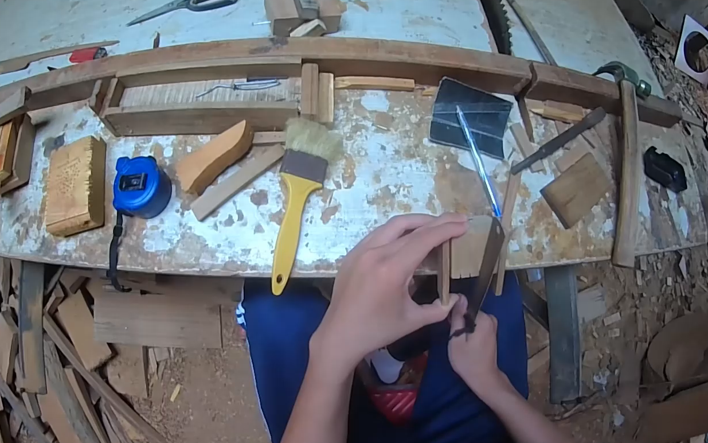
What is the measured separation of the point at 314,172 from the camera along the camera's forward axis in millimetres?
356

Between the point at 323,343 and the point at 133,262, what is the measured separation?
219 millimetres

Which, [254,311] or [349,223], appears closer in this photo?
[349,223]

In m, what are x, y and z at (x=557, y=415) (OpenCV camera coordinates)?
(0.765, 0.755, 1.039)

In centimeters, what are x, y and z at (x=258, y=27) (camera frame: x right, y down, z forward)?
(-13.7, -26.9, 42.8)

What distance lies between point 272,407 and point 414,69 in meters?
0.487

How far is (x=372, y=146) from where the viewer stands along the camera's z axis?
0.386m

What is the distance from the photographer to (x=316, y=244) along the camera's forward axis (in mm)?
350

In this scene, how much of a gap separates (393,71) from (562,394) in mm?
516

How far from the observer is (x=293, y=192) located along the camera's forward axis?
13.51 inches

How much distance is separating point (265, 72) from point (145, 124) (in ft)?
0.496

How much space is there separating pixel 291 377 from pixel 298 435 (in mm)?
97

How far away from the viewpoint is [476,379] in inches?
16.32

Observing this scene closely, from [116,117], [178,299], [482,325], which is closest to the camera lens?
[116,117]

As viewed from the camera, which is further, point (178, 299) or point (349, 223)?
point (178, 299)

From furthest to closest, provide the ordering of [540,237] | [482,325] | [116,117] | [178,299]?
[178,299], [482,325], [540,237], [116,117]

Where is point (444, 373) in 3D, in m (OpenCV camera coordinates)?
(0.148, 0.253, 0.535)

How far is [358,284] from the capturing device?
0.974 feet

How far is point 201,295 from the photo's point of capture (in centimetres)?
99.5

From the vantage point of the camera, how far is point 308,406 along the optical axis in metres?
0.327

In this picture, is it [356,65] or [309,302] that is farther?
[309,302]

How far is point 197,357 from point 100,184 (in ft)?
2.734

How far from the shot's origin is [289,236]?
13.25 inches
